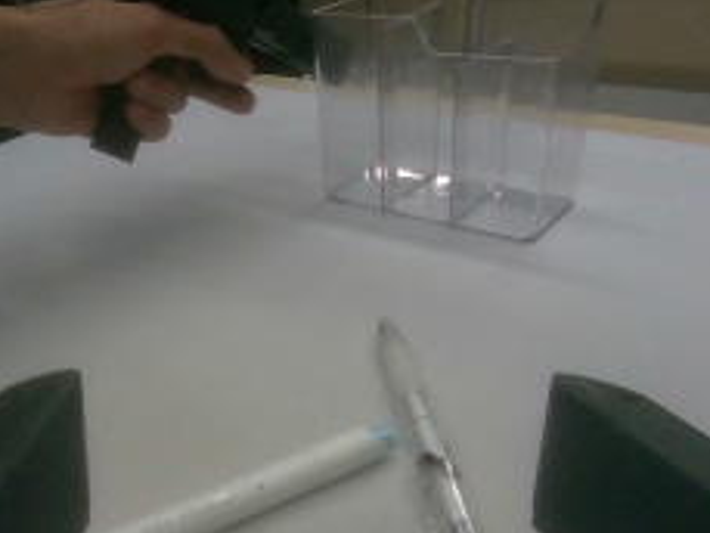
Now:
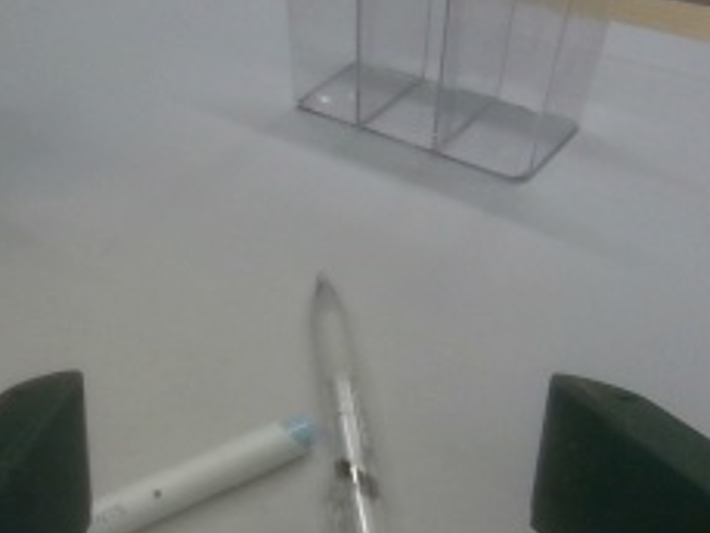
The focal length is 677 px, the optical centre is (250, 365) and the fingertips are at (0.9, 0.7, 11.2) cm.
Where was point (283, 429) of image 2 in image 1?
[368, 432]
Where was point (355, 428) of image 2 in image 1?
[433, 429]
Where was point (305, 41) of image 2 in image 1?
[333, 153]
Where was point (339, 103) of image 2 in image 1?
[366, 194]
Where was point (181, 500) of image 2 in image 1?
[283, 492]
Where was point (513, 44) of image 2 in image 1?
[509, 148]
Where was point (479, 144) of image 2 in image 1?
[489, 218]
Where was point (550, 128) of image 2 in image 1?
[549, 205]
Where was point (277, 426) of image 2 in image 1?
[362, 429]
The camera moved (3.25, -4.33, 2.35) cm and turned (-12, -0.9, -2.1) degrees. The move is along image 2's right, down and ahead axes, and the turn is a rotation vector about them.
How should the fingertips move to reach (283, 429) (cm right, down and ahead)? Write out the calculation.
In image 1: (368, 432)
Lens distortion: small
With the camera's turn undone = (368, 432) rotated by (12, 0.9, 2.1) degrees = (379, 294)
Parallax in y = 294 - 429 = -135 px
Pixels from centre = 294 - 365 = -71 px
Depth = (focal length * move down - pixels from centre * move ahead) / parallax = (677 * (-4.33) - (-71) * 2.35) / (-135) = (-2931.41 - (-166.85)) / (-135) = -2764.56 / (-135) = 20.5 cm
Right of the camera = (x - centre x) * depth / focal length = (283 - 250) * 20.5 / 677 = 1.0 cm
Down from the camera = (y - centre y) * depth / focal length = (429 - 365) * 20.5 / 677 = 1.9 cm
Offset = (right, down, depth) - fingertips = (1.0, 1.9, 20.5) - (0.9, 0.7, 11.2) = (0.1, 1.2, 9.3) cm
Is that point where the fingertips would close? no
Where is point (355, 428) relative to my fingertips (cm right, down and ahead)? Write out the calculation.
In image 1: (433, 429)
Lens distortion: small
With the camera's turn undone = (433, 429) rotated by (12, 0.9, 2.1) degrees = (445, 294)
Parallax in y = 294 - 428 = -134 px
Pixels from centre = 294 - 365 = -71 px
Depth = (focal length * move down - pixels from centre * move ahead) / parallax = (677 * (-4.33) - (-71) * 2.35) / (-134) = (-2931.41 - (-166.85)) / (-134) = -2764.56 / (-134) = 20.6 cm
Right of the camera = (x - centre x) * depth / focal length = (355 - 250) * 20.6 / 677 = 3.2 cm
Down from the camera = (y - centre y) * depth / focal length = (428 - 365) * 20.6 / 677 = 1.9 cm
Offset = (right, down, depth) - fingertips = (3.2, 1.9, 20.6) - (0.9, 0.7, 11.2) = (2.3, 1.2, 9.4) cm
Is that point where the fingertips would close? no
